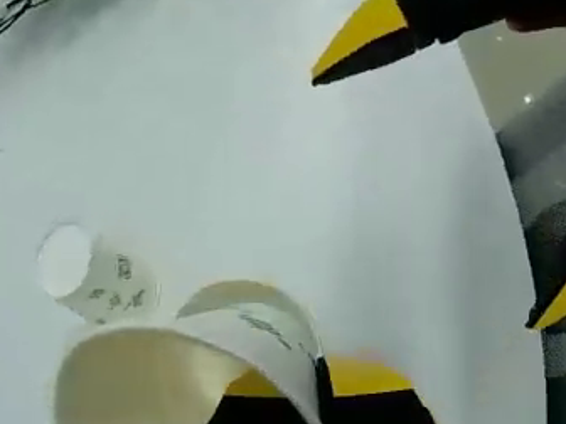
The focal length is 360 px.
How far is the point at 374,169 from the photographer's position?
298 millimetres

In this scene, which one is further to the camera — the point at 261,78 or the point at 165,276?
the point at 261,78

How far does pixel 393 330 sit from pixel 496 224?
127mm

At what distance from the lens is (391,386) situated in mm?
84

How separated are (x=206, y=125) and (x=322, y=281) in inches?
7.46

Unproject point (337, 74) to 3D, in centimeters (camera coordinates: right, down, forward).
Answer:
(2.3, -5.8, 14.2)

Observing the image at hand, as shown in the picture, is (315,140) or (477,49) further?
(477,49)

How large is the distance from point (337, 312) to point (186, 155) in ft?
0.643

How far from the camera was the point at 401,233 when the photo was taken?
0.270m

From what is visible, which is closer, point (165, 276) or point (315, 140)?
point (165, 276)

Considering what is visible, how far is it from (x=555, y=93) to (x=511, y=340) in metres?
0.219

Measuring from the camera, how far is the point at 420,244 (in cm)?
26.4

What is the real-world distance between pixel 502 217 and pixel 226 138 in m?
0.261

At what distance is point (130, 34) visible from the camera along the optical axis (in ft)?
1.432

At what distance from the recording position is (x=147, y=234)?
0.292 meters

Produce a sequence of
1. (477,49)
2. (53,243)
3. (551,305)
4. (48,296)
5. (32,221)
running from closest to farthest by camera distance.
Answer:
(551,305), (53,243), (48,296), (32,221), (477,49)

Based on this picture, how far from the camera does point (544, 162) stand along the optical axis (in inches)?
10.52

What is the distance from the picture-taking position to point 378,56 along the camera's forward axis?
0.133 metres

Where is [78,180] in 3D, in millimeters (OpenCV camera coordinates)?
(-214, -29, 327)

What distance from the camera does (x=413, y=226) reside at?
27.1 centimetres

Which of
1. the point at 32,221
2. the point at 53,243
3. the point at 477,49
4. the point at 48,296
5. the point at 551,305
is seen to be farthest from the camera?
the point at 477,49

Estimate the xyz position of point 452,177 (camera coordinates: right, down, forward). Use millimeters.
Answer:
(148, -29, 286)

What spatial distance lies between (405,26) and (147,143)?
0.285 metres
